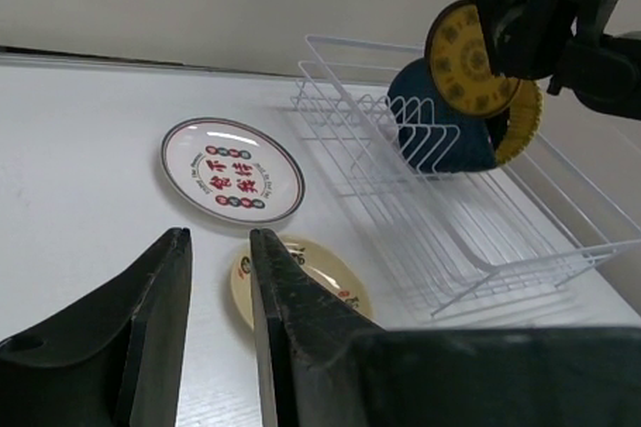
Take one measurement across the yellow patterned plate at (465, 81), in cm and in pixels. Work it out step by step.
Real size ~ 14.4 cm
Edge pixels: (437, 17), (497, 115)
Size in the image = sqrt((497 - 437)**2 + (115 - 17)**2) = 115 px
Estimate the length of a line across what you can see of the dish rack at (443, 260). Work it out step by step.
Real size ~ 50.7 cm
Edge pixels: (303, 61), (551, 293)
Size in the image = sqrt((551 - 303)**2 + (293 - 61)**2) = 340 px
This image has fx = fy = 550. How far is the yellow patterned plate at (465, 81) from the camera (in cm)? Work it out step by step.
Distance = focal length * real size / size in the image = 550 * 14.4 / 115 = 68.9 cm
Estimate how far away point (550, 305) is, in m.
0.682
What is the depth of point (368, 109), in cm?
90.6
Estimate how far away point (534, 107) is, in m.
0.735
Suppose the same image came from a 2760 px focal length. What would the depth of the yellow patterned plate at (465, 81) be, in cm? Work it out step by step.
Distance = focal length * real size / size in the image = 2760 * 14.4 / 115 = 345.6 cm
